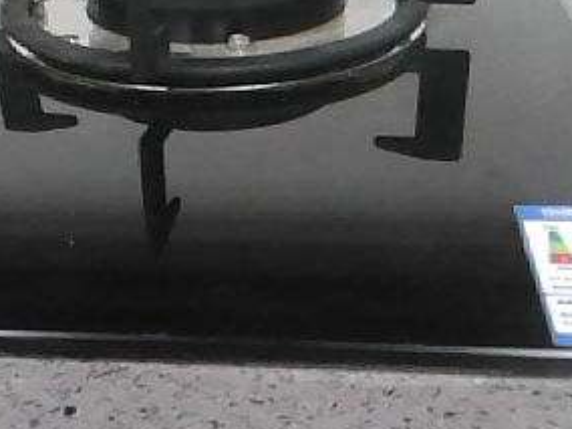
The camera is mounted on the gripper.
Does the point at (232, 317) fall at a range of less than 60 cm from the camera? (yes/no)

yes

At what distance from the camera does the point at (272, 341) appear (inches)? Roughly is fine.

approximately 9 in

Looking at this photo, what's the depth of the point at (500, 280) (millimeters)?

approximately 249 mm

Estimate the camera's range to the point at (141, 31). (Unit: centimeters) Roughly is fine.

approximately 35 cm

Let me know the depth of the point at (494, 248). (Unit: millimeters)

approximately 262 mm

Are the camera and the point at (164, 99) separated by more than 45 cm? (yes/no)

no

